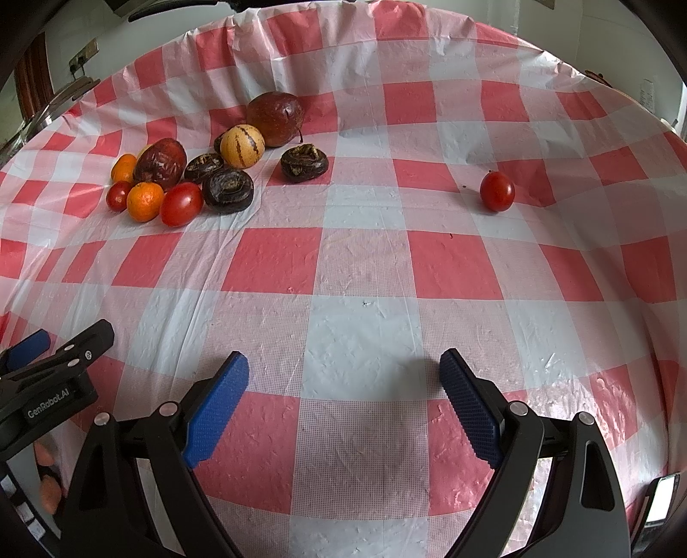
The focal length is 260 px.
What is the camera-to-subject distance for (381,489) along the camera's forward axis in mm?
86

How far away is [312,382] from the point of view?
11.7cm

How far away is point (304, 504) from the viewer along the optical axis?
8.2 centimetres

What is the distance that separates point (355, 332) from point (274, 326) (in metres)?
0.042

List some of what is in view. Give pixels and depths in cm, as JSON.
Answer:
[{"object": "lone tomato", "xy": [497, 191], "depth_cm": 17.7}]

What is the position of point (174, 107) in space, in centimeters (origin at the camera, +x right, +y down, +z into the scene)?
(-23.0, -23.9, 24.2)

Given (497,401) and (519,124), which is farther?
(519,124)

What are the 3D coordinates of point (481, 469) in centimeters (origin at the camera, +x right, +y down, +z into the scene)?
(6.2, 8.4, 8.6)

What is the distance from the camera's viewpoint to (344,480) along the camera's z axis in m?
0.089

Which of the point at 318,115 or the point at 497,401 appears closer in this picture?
the point at 497,401

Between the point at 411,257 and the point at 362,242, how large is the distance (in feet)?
0.110

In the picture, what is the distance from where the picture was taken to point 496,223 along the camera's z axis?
186 millimetres

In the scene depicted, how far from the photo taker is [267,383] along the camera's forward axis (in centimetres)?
11.6

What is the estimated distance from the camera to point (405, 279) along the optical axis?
152 millimetres

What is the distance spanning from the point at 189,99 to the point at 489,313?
0.398 metres

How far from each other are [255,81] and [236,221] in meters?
0.194

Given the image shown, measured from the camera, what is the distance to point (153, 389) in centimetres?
10.9

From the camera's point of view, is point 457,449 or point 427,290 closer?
point 457,449
